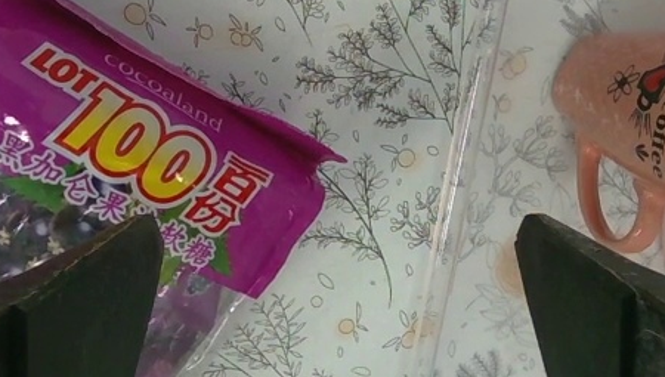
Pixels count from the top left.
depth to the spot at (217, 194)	20.6 cm
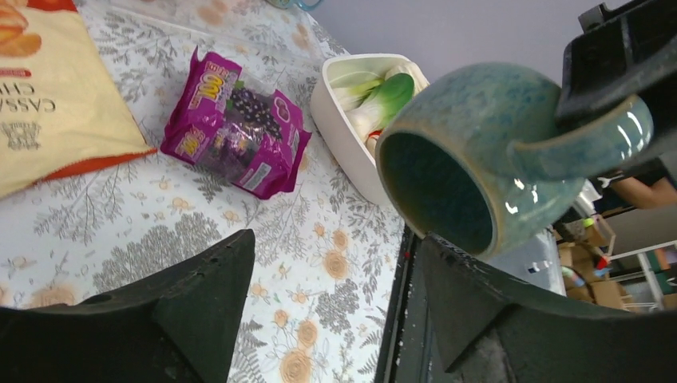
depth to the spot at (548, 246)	102.7 cm
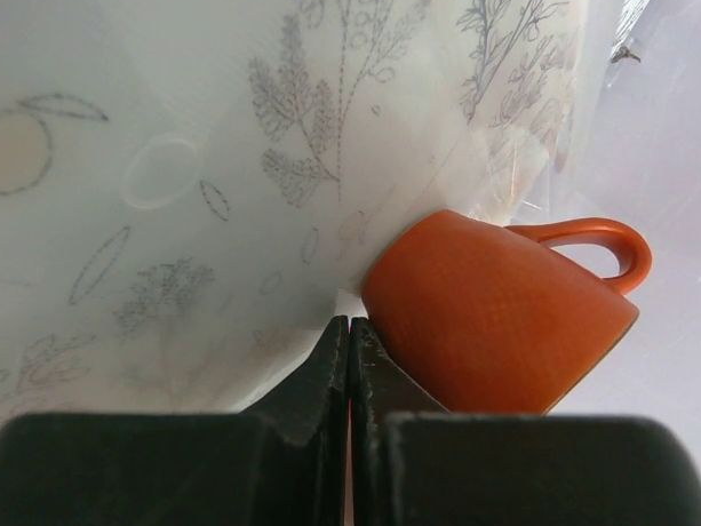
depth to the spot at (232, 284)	9.4 cm
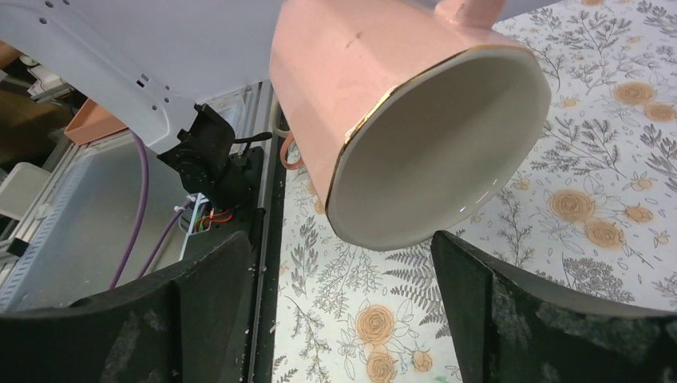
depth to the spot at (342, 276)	39.6 cm
